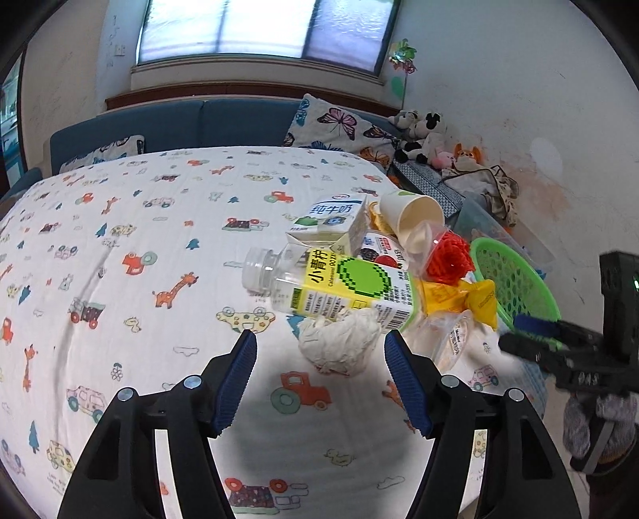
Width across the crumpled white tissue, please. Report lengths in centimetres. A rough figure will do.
6 centimetres.
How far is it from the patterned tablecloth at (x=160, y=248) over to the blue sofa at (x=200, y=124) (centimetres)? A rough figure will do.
110 centimetres.
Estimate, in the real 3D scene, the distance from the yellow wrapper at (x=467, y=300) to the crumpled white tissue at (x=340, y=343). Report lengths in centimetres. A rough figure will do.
14 centimetres.
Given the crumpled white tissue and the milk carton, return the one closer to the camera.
The crumpled white tissue.
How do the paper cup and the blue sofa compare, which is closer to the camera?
The paper cup.
